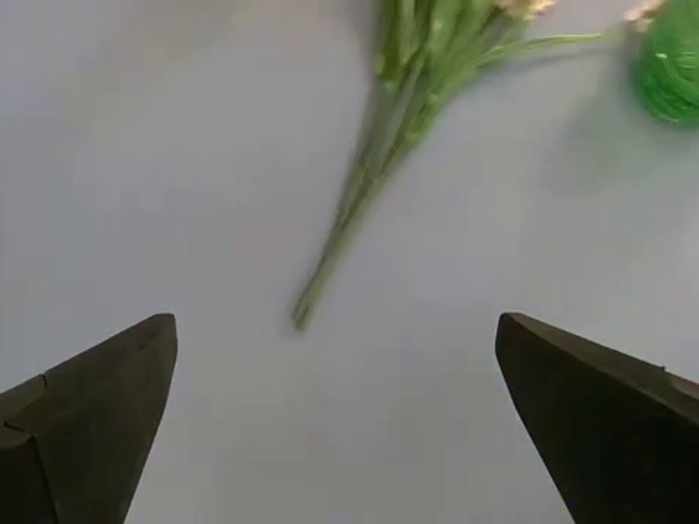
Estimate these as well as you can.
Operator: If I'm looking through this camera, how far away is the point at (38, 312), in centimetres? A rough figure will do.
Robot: roughly 23 cm
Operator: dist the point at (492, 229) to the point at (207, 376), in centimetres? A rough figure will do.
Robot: roughly 16 cm
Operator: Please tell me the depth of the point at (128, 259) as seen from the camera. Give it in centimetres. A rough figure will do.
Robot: roughly 24 cm
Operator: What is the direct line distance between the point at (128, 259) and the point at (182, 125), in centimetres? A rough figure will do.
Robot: roughly 9 cm
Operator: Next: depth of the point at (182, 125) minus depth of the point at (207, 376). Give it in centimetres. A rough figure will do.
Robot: roughly 4 cm
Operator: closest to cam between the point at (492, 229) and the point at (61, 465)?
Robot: the point at (61, 465)
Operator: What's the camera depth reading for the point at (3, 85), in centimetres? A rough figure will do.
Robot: roughly 28 cm
